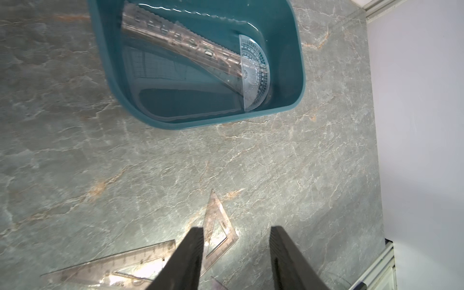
**Give the sideways, vertical and forward/back distances from the fingertips to the straight ruler at (x=180, y=40).**
Approximately 67 millimeters left, 104 millimeters up and 178 millimeters forward.

**The half-round protractor at (x=255, y=72) within 120 millimeters of the fingers' ends?**
no

